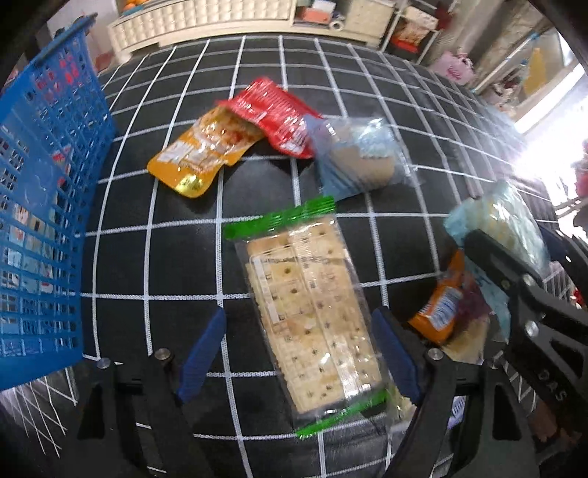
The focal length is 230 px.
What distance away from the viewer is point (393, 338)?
0.084 m

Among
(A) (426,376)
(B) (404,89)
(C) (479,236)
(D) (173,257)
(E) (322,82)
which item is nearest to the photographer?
(A) (426,376)

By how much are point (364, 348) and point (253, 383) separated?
0.212ft

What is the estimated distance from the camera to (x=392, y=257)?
5.45 inches

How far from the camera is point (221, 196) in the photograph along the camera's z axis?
0.442 ft

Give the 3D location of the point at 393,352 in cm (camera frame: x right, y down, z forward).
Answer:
(4.1, 4.5, 8.2)

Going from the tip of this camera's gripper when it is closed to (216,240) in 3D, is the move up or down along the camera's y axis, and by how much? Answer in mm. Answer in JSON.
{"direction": "up", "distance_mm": 38}

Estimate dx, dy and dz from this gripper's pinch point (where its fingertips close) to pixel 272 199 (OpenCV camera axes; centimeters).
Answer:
(-1.5, -6.4, 0.8)

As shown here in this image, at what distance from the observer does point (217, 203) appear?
133 mm

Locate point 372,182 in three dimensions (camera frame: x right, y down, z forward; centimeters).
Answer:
(5.0, -4.2, 13.9)

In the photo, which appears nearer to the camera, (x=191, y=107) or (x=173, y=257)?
(x=173, y=257)

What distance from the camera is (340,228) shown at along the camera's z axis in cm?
13.9

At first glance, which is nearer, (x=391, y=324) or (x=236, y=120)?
(x=391, y=324)

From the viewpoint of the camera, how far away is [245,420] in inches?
3.95

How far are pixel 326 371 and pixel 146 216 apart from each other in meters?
0.144

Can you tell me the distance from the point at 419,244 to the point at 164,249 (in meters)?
0.169

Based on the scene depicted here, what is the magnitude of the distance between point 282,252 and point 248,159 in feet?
0.241

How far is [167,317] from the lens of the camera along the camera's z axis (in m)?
0.111

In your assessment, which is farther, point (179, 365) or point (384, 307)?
point (384, 307)

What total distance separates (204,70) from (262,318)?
9.70 inches

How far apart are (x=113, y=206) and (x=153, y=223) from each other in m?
0.044

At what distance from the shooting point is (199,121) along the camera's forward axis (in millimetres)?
142

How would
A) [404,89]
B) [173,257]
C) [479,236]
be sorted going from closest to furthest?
[479,236] → [173,257] → [404,89]

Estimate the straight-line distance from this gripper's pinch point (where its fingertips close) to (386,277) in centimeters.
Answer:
5.9

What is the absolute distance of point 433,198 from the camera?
0.157 meters

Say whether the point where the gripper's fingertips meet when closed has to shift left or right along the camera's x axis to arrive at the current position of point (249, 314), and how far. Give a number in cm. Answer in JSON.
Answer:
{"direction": "left", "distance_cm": 2.6}

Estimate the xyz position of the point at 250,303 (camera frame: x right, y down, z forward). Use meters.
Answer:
(-0.026, 0.032, 0.120)
